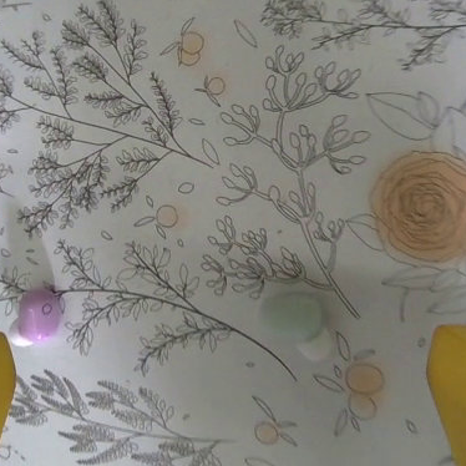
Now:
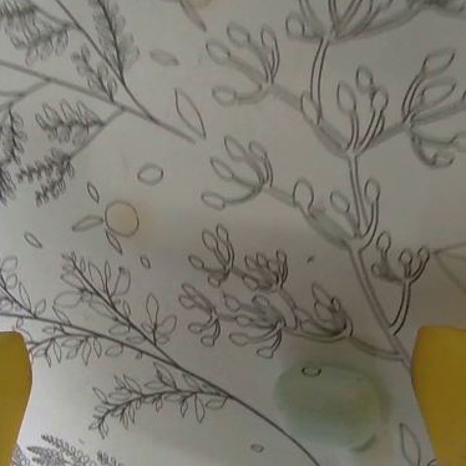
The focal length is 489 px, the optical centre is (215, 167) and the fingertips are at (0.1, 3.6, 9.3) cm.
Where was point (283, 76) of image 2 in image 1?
[262, 130]
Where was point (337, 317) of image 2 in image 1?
[296, 266]
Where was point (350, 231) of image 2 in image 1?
[301, 213]
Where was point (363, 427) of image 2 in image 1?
[313, 327]
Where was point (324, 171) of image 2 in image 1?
[285, 180]
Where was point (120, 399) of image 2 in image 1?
[158, 343]
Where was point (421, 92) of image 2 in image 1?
[332, 136]
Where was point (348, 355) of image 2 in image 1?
[303, 289]
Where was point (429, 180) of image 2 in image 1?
[340, 181]
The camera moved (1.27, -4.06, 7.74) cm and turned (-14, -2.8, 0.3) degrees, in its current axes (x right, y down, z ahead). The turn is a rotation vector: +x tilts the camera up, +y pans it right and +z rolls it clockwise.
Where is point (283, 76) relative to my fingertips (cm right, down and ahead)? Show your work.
Match in image 1: (262, 130)
Lens distortion: small
Without the rotation = (262, 130) rotated by (14, 2.8, -0.3) degrees = (289, 4)
Disparity in y = 4 - 76 = -72 px
Pixels from centre = 4 - 167 = -163 px
Depth = (focal length * move down - pixels from centre * move ahead) / disparity = (489 * (-4.06) - (-163) * 7.74) / (-72) = (-1985.34 - (-1261.62)) / (-72) = -723.72 / (-72) = 10.1 cm
Right of the camera = (x - centre x) * depth / focal length = (283 - 215) * 10.1 / 489 = 1.4 cm
Down from the camera = (y - centre y) * depth / focal length = (76 - 167) * 10.1 / 489 = -1.9 cm
Offset = (right, down, depth) - fingertips = (1.4, -1.9, 10.1) - (0.1, 3.6, 9.3) = (1.3, -5.5, 0.8) cm
Between the fingers? no
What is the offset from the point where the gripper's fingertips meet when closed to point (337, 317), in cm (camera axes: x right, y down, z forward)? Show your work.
Match in image 1: (296, 266)
Lens distortion: small
Without the rotation = (296, 266) rotated by (14, 2.8, -0.3) degrees = (319, 145)
Disparity in y = 145 - 317 = -172 px
Pixels from centre = 145 - 167 = -22 px
Depth = (focal length * move down - pixels from centre * move ahead) / disparity = (489 * (-4.06) - (-22) * 7.74) / (-172) = (-1985.34 - (-170.28)) / (-172) = -1815.06 / (-172) = 10.6 cm
Right of the camera = (x - centre x) * depth / focal length = (337 - 215) * 10.6 / 489 = 2.6 cm
Down from the camera = (y - centre y) * depth / focal length = (317 - 167) * 10.6 / 489 = 3.3 cm
Offset = (right, down, depth) - fingertips = (2.6, 3.3, 10.6) - (0.1, 3.6, 9.3) = (2.5, -0.3, 1.3) cm
Between the fingers? maybe
